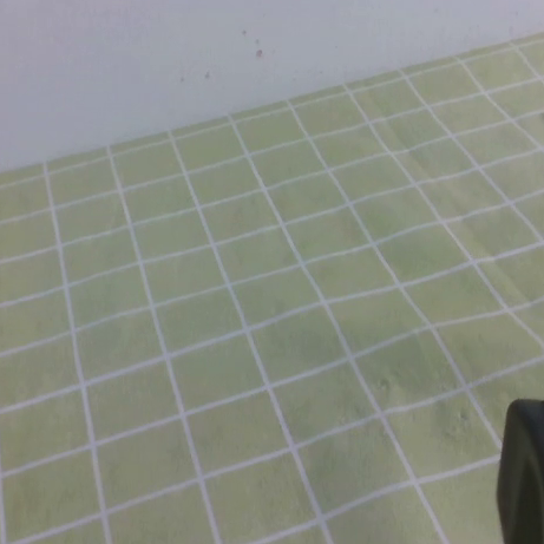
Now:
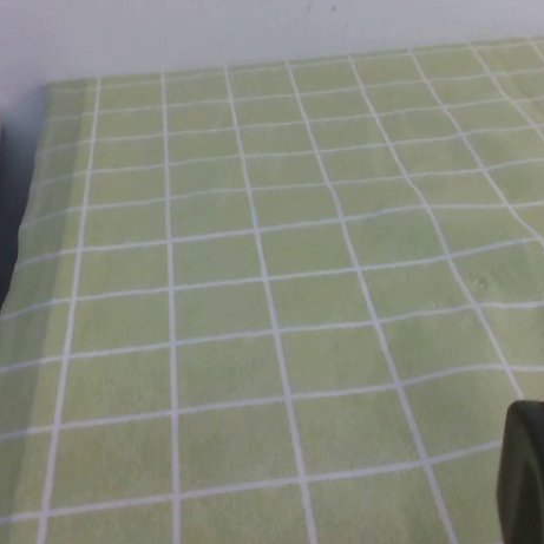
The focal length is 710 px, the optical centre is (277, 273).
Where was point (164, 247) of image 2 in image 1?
[78, 393]
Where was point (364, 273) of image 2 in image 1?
[274, 390]
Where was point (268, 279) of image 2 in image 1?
[185, 414]
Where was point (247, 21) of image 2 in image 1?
[122, 102]
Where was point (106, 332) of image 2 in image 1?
[36, 510]
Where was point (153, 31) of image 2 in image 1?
[27, 128]
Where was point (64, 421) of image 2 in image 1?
out of view
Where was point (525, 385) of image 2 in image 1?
[432, 498]
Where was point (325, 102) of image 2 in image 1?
[214, 180]
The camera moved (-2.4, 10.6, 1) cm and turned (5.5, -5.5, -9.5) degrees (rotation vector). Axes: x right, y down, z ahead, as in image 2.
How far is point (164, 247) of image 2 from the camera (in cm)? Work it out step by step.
In image 1: (78, 393)
Lens distortion: small
With the camera's turn undone = (78, 393) rotated by (-5.5, 5.5, 9.5) degrees = (124, 431)
Shift in y = 431 - 247 = 184 px
Pixels from centre = 431 - 273 = 158 px
Depth = (focal length · move down - pixels from centre · move ahead) / shift = (710 · 10.6 - 158 · 1) / 184 = (7526 - 158) / 184 = 7368 / 184 = 40.0 cm
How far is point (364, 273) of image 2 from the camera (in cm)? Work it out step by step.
In image 1: (274, 390)
Lens distortion: small
With the camera's turn undone = (274, 390) rotated by (-5.5, 5.5, 9.5) degrees = (317, 465)
Shift in y = 465 - 273 = 192 px
Pixels from centre = 465 - 273 = 192 px
Depth = (focal length · move down - pixels from centre · move ahead) / shift = (710 · 10.6 - 192 · 1) / 192 = (7526 - 192) / 192 = 7334 / 192 = 38.2 cm
